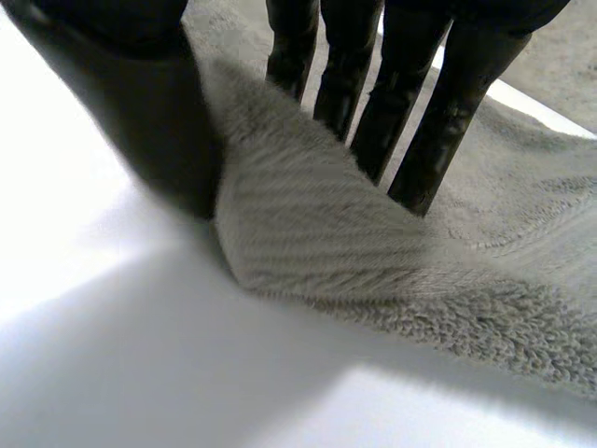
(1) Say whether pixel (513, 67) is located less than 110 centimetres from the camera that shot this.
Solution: yes
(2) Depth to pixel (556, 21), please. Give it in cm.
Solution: 57.7
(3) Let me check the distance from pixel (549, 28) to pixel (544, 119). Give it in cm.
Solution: 14.9
